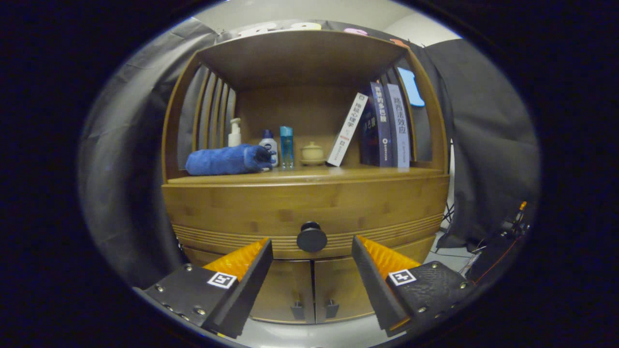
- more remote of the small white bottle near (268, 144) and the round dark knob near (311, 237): The small white bottle.
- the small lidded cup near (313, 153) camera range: 45.6 centimetres.
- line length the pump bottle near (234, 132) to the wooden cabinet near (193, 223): 34.6 centimetres.
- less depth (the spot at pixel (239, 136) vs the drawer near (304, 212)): The drawer near (304, 212).
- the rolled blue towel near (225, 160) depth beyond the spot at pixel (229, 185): 5.3 centimetres.
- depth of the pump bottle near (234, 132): 43.0 centimetres.
